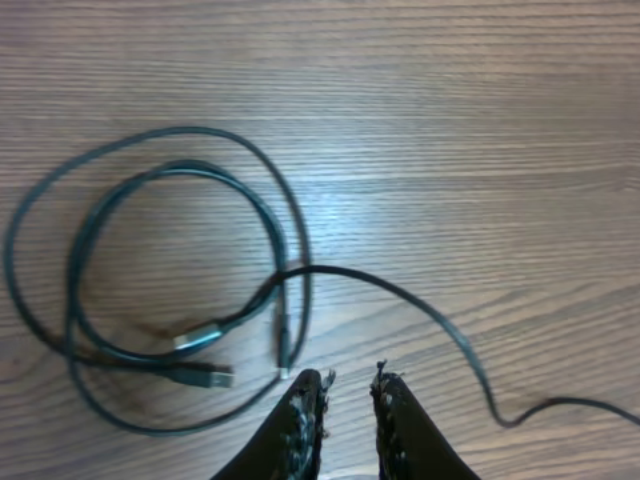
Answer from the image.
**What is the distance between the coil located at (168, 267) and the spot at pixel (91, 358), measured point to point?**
0.073 metres

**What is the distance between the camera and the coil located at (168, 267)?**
0.293 metres

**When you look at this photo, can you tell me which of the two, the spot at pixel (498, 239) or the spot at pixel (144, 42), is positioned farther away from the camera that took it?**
the spot at pixel (498, 239)

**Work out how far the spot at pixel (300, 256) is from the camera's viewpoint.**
0.309 metres

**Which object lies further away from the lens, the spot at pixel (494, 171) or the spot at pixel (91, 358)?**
the spot at pixel (494, 171)

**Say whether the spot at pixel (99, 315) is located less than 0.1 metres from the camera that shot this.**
no

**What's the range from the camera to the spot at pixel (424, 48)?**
0.325 metres

